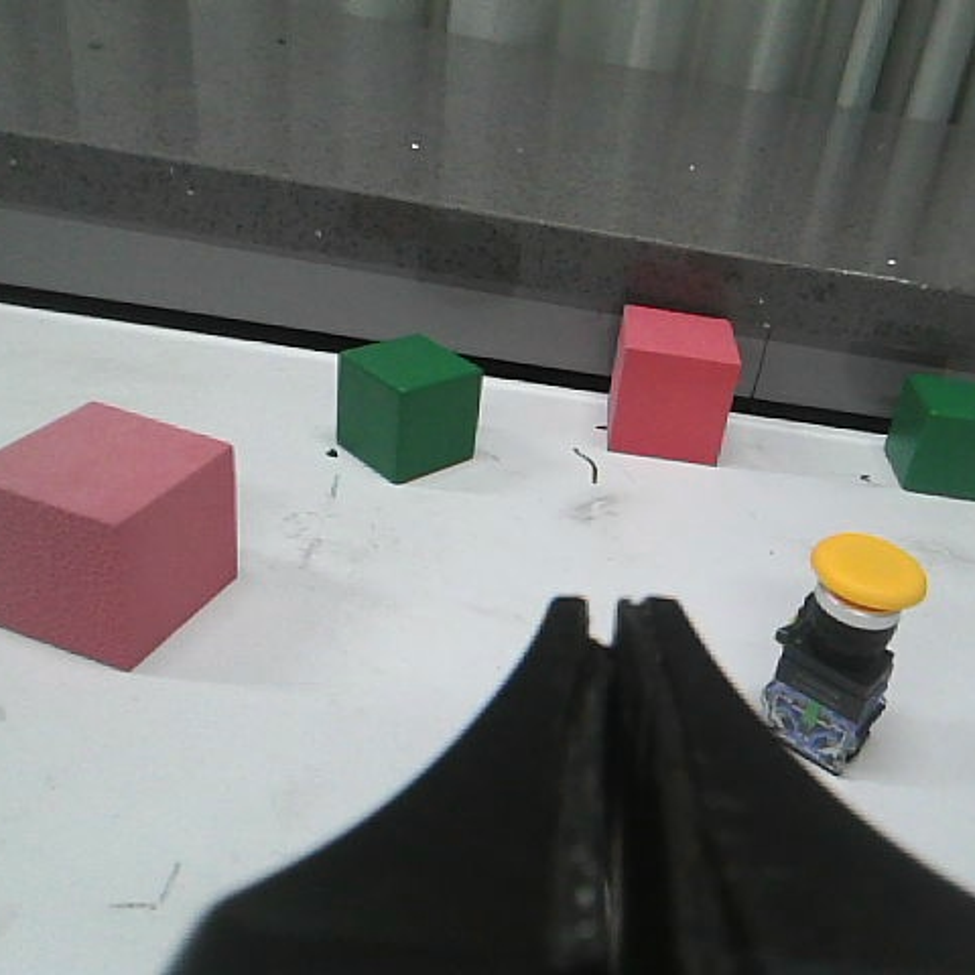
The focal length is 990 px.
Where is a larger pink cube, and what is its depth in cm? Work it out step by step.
Position in the image: (106, 508)
Endpoints: (64, 647), (138, 415)
Size in the image = √((138 − 64)² + (647 − 415)²) = 244 px
Actual size ≈ 8.1 cm
Distance from the camera = focal length × actual size / size in the image = 990 × 8.1 / 244 = 32.9 cm
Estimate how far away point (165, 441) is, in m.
0.346
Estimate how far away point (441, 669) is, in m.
0.355
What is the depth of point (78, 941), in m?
0.249
